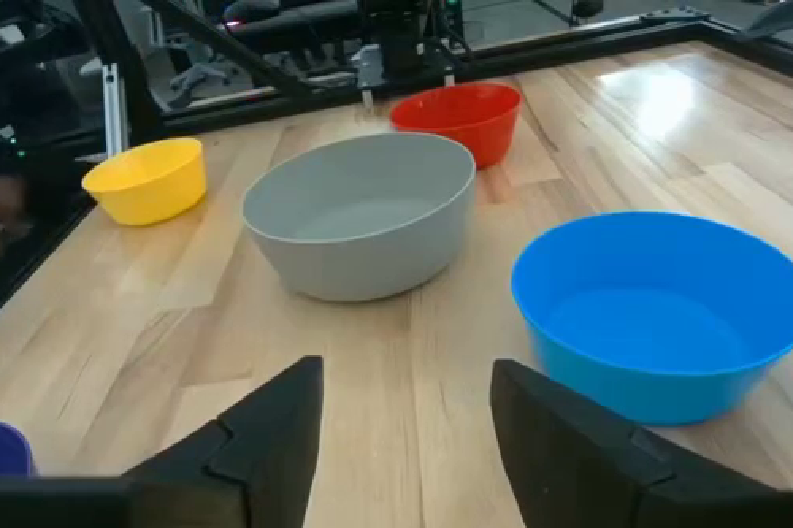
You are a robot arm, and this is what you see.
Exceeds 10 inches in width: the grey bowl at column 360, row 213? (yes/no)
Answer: no
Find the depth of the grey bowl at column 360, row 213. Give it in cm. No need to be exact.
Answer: About 42 centimetres.
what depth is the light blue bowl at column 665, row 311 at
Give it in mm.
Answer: Depth: 269 millimetres.
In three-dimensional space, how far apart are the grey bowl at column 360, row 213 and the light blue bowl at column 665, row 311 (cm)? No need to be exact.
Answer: About 23 centimetres.
